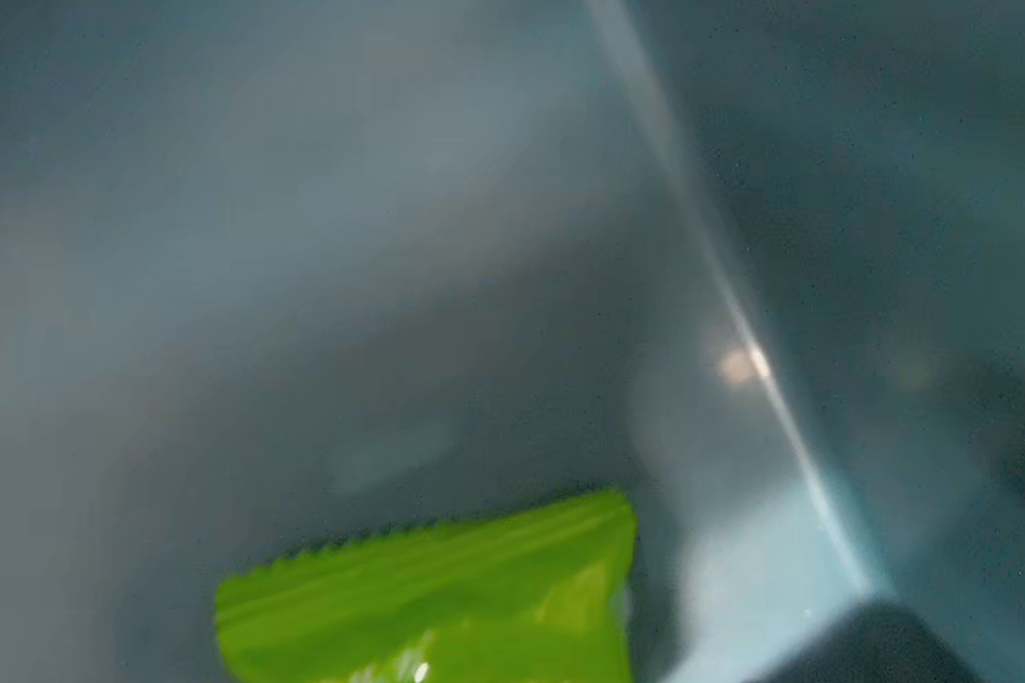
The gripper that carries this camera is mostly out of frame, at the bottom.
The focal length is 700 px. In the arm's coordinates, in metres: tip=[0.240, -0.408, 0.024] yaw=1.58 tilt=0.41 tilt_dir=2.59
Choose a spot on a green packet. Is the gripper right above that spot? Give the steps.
Green packet: at (434, 648)
Spot straight below the gripper: (456, 679)
Error right in the image ≈ -0.005 m
Error up in the image ≈ 0.011 m
Image right, in the arm's axes = (cos(yaw), sin(yaw)) = (cos(1.58), sin(1.58)) = (-0.009, 1.000)
Image up, in the arm's axes = (-sin(yaw), cos(yaw)) = (-1.000, -0.009)
Move = error right × image right + error up × image up = -0.005 × (-0.009, 1.000) + 0.011 × (-1.000, -0.009) = (-0.011, -0.005) m
Target = tip + move = (0.240, -0.408) + (-0.011, -0.005) = (0.229, -0.413) m
Distance to move = √((-0.011)² + (-0.005)²) = 0.012 m
Lined up (within 0.02 m)? 0.012 < 0.02, so yes
